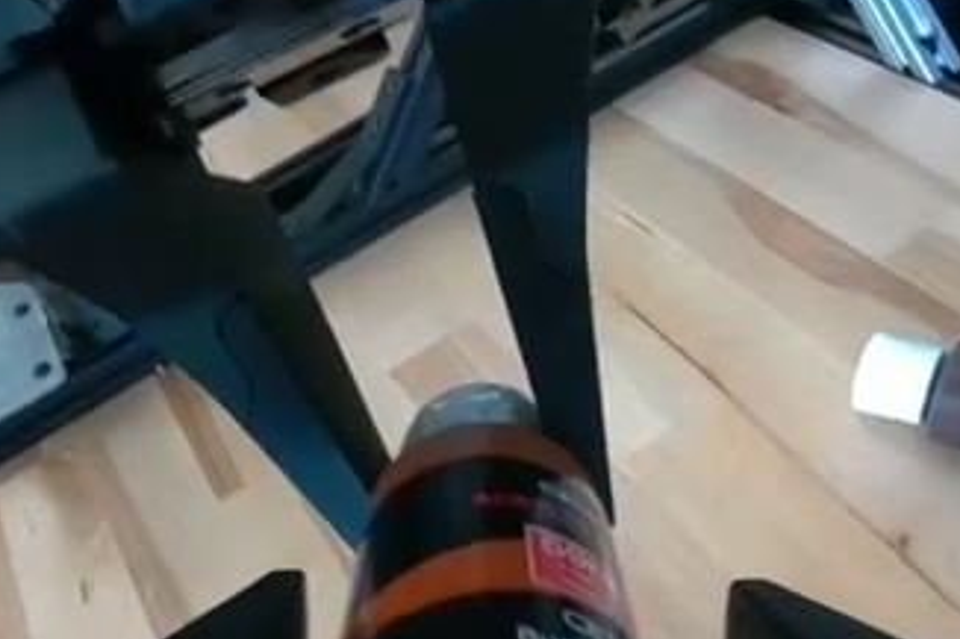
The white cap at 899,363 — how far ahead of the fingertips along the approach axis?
200 mm
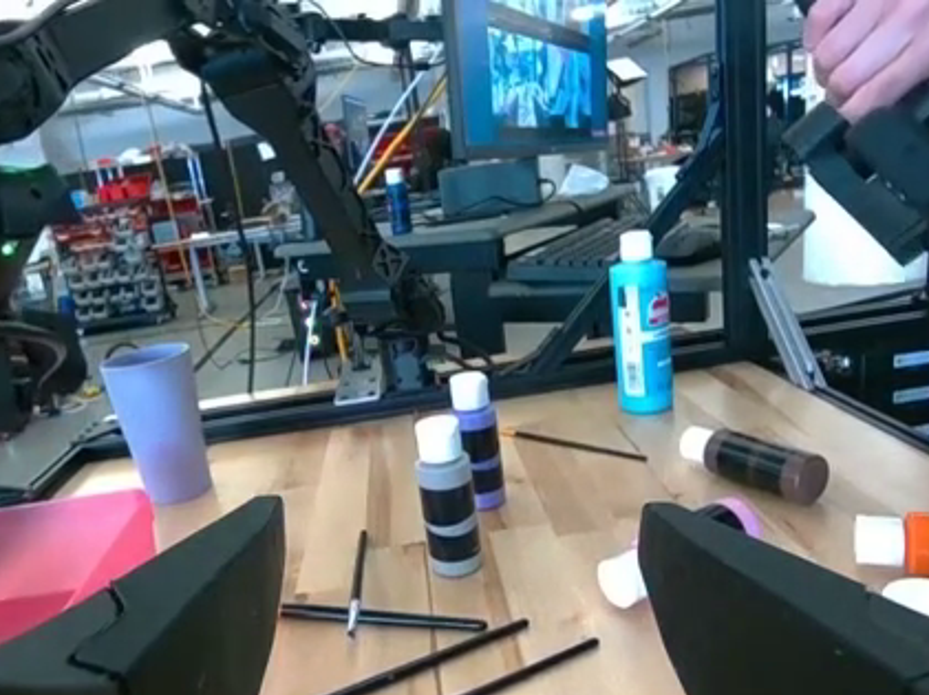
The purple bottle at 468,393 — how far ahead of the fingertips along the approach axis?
364 mm
